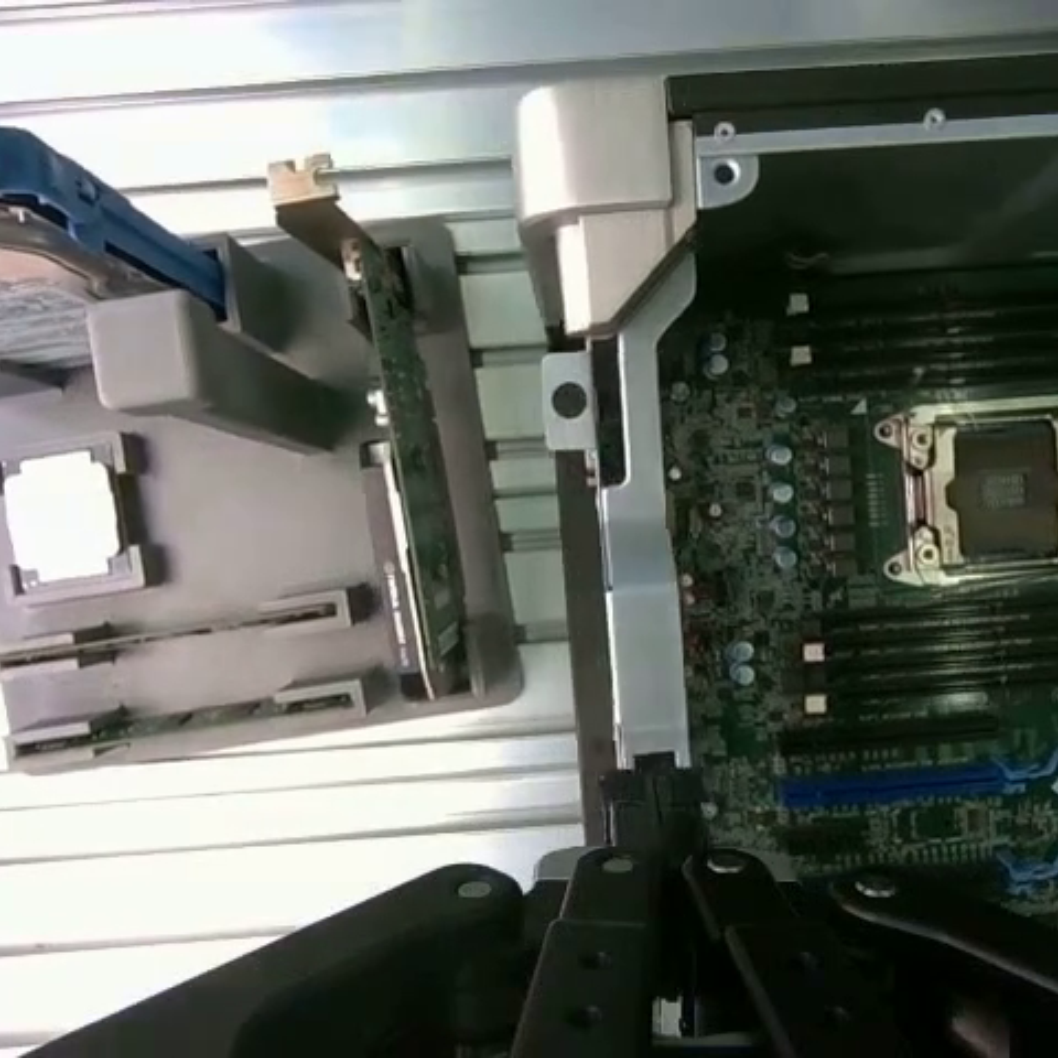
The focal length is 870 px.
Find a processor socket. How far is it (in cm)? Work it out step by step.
Position in the image: (1001, 474)
Edges: (996, 399), (1008, 577)
Span in the image = sqrt((1008 - 996)^2 + (577 - 399)^2) = 178 px
Actual span: about 7.4 cm
Distance from the camera = focal length * actual span / span in the image = 870 * 7.4 / 178 = 36.2 cm
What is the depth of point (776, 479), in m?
0.356
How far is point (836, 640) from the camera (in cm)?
35.5
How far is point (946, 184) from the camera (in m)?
0.252
